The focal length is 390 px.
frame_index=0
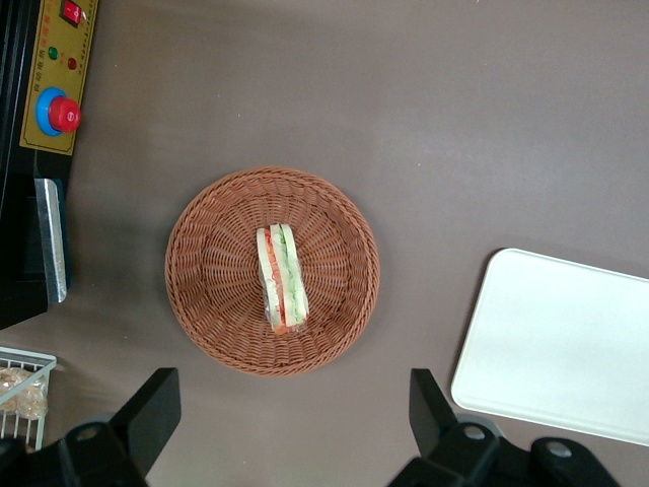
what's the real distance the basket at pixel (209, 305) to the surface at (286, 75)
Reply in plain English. Straight-line distance, the basket at pixel (209, 305) to the surface at (286, 75): 35.1 centimeters.
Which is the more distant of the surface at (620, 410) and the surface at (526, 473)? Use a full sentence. Of the surface at (620, 410) and the surface at (526, 473), the more remote from the camera is the surface at (620, 410).
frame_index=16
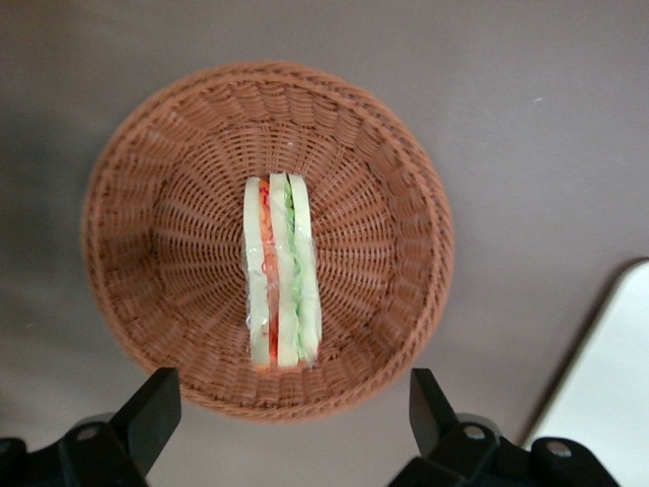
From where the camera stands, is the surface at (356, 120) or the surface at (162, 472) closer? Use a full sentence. Between the surface at (162, 472) and the surface at (356, 120), the nearer to the camera turns out to be the surface at (356, 120).
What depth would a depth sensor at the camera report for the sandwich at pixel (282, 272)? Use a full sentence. Seen from the camera, the sandwich at pixel (282, 272) lies at a depth of 29.3 centimeters.
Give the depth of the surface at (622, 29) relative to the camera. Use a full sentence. The distance between the lens and the surface at (622, 29) is 31.0 centimeters.
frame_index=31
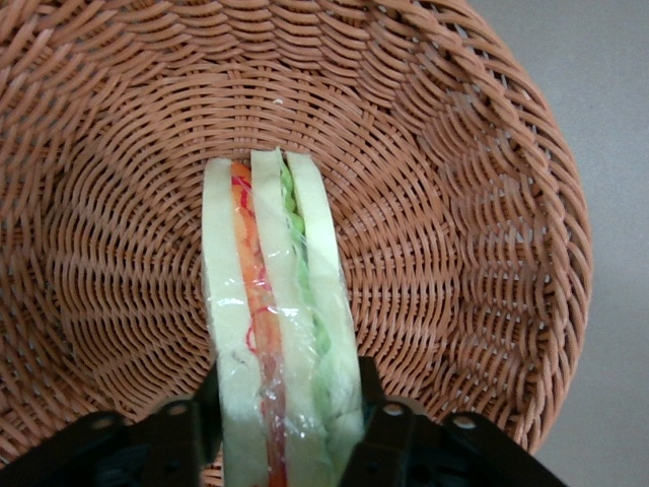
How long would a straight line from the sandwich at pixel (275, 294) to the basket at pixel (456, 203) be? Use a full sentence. distance from the sandwich at pixel (275, 294) to the basket at pixel (456, 203) is roughly 10.5 centimeters
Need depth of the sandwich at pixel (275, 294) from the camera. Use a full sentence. As far as I can tell, the sandwich at pixel (275, 294) is 13.5 centimeters from the camera.
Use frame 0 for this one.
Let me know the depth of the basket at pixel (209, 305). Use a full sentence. The camera is separated from the basket at pixel (209, 305) by 58.5 centimeters.
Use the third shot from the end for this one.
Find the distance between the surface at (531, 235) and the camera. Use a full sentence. The distance from the camera to the surface at (531, 235) comes out to 59.0 centimeters.
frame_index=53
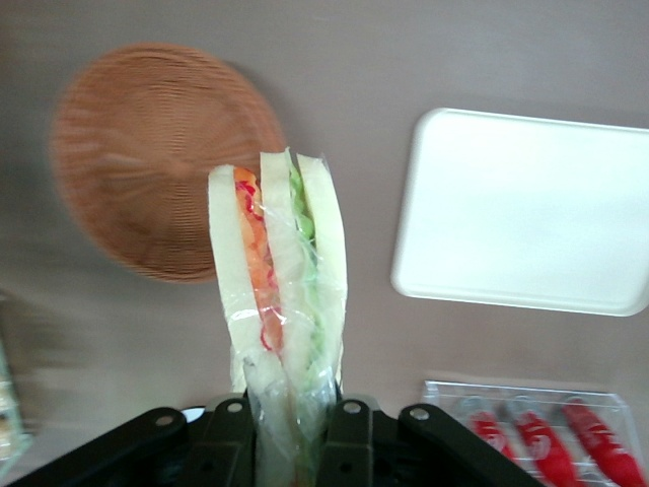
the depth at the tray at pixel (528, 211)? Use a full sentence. The range from the camera to the tray at pixel (528, 211) is 54.3 centimeters.
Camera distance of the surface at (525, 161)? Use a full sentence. From the viewpoint of this photo, the surface at (525, 161) is 51.9 centimeters away.
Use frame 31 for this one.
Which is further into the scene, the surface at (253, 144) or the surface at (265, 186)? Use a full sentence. Between the surface at (265, 186) and the surface at (253, 144), the one that lies farther from the camera is the surface at (253, 144).
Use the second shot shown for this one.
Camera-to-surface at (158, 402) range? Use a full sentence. The distance from the camera to the surface at (158, 402) is 13.0 centimeters.
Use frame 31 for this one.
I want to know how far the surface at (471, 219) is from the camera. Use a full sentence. The z-distance from the camera to the surface at (471, 219) is 18.6 centimeters.
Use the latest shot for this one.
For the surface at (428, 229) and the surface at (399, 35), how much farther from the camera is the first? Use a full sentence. The depth offset of the surface at (428, 229) relative to the surface at (399, 35) is 8.0 centimeters.
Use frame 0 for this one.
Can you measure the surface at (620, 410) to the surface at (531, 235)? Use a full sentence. The distance of the surface at (620, 410) from the surface at (531, 235) is about 32.7 centimeters.
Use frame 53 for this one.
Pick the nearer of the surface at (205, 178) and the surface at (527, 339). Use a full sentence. Of the surface at (205, 178) and the surface at (527, 339), the one in front from the camera's view is the surface at (205, 178).
